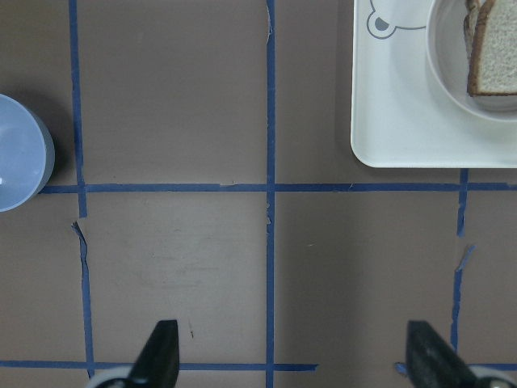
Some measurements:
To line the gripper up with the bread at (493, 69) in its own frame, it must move 16.9cm up.
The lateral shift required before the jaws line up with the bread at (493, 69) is 24.7cm to the right.
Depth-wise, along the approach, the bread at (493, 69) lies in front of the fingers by 28.3cm.
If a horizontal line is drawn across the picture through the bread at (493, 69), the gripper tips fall below it.
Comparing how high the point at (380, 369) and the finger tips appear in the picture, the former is lower.
